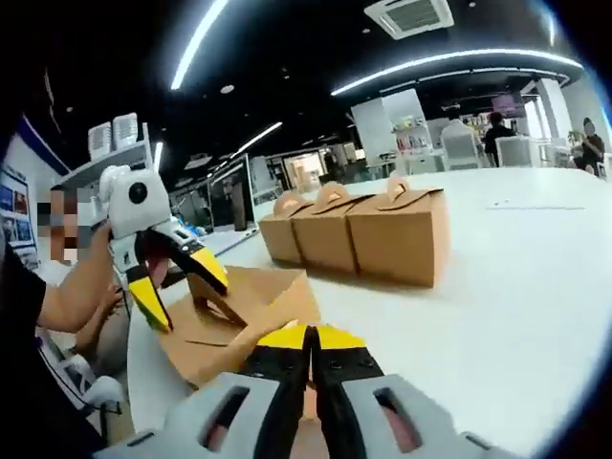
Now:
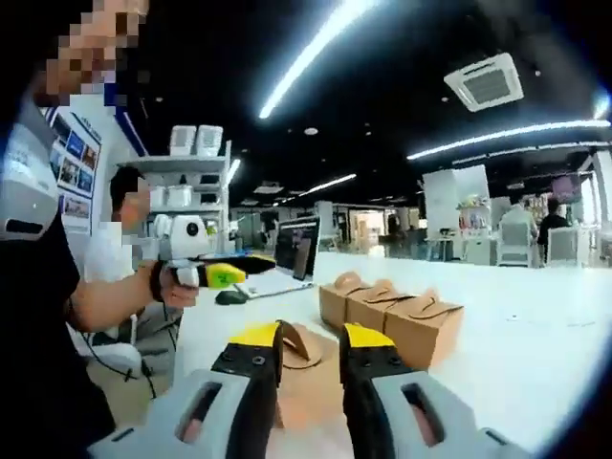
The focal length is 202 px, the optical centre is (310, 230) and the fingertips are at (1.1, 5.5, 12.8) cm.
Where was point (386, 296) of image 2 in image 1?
[339, 202]
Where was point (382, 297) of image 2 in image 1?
[335, 204]
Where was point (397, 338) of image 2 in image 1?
[373, 245]
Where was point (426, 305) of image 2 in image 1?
[396, 195]
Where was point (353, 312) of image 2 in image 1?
[304, 234]
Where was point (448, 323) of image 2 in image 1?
[437, 205]
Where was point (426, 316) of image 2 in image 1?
[403, 205]
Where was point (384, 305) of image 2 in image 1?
[340, 210]
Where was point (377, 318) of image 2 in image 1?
[336, 226]
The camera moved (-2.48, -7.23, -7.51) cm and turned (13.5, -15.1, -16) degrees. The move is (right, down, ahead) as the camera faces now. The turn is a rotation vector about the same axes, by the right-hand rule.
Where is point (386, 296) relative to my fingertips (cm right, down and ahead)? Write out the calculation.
Same point in image 1: (339, 202)
Lens distortion: too large to triangulate
Depth ≈ 32.3 cm
Right of the camera ≈ 13.3 cm
Down from the camera ≈ 11.6 cm
From the fingertips = (right, down, depth) − fingertips = (13.3, 11.6, 32.3) − (1.1, 5.5, 12.8) = (12.2, 6.1, 19.5) cm
Is that point where the fingertips would close? no
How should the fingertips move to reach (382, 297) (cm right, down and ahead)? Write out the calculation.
Same point in image 1: (335, 204)
Lens distortion: too large to triangulate
Depth ≈ 32.1 cm
Right of the camera ≈ 12.5 cm
Down from the camera ≈ 11.6 cm
From the fingertips = (right, down, depth) − fingertips = (12.5, 11.6, 32.1) − (1.1, 5.5, 12.8) = (11.4, 6.1, 19.3) cm
Is that point where the fingertips would close? no
